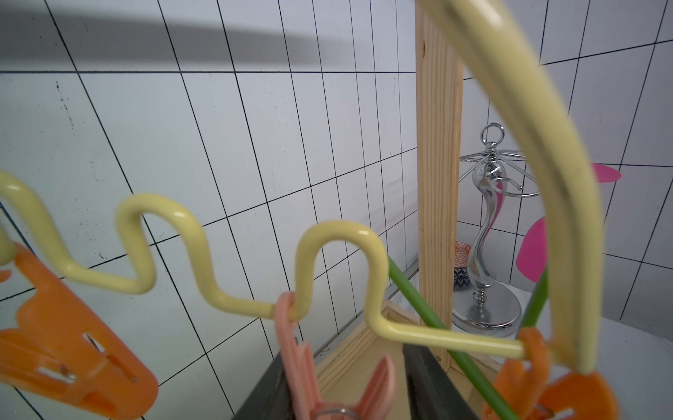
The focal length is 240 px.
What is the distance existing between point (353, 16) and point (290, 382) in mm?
468

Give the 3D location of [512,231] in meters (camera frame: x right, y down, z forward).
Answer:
(0.384, 0.044, 0.544)

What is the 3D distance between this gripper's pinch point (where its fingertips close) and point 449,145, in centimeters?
22.5

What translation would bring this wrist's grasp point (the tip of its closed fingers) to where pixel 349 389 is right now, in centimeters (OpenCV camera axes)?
(0.6, 20.8, 27.0)

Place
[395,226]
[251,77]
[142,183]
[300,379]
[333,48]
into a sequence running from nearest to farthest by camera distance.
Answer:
[300,379] < [142,183] < [251,77] < [333,48] < [395,226]

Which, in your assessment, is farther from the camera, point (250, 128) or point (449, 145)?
point (250, 128)

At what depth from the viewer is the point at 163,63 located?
23.8 cm

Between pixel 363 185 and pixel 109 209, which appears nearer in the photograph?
pixel 109 209

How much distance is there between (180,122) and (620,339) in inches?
27.97

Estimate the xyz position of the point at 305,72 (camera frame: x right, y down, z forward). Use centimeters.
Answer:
(-5.9, -19.0, 34.7)

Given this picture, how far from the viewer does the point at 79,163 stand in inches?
8.36

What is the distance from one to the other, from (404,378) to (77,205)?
1.473 feet

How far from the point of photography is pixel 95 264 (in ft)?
0.763

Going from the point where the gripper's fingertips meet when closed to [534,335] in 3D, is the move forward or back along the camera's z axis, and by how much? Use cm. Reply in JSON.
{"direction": "back", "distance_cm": 3.3}

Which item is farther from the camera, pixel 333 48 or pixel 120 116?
pixel 333 48

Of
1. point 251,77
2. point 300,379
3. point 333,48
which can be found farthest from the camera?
point 333,48

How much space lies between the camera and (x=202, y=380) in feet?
1.062

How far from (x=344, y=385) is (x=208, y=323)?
222 mm

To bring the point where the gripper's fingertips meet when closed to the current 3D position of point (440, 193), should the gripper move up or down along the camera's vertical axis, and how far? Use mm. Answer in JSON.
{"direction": "up", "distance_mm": 70}

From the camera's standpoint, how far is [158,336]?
0.279m

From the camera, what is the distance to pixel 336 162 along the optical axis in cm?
42.1

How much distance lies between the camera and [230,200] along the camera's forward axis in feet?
1.012

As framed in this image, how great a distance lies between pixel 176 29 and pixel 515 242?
687 millimetres

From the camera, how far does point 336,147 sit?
1.355 ft

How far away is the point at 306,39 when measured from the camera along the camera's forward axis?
0.337 m

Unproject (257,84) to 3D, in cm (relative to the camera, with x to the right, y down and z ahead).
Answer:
(-11.3, -15.3, 30.4)

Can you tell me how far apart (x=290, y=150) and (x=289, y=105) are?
59 millimetres
